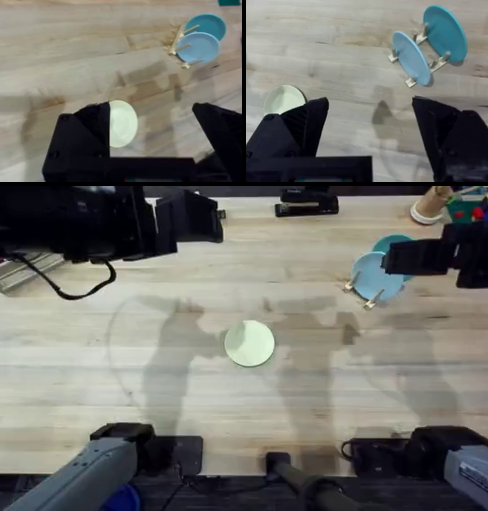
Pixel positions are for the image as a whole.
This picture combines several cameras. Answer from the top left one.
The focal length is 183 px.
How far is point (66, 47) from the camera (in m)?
0.426
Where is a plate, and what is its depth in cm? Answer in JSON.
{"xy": [123, 123], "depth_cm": 46.6}
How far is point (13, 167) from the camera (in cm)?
34.8
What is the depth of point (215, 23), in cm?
53.3
